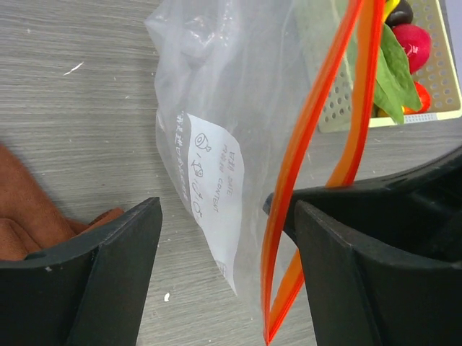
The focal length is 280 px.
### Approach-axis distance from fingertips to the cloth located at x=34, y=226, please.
44 millimetres

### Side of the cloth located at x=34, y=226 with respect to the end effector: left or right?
left

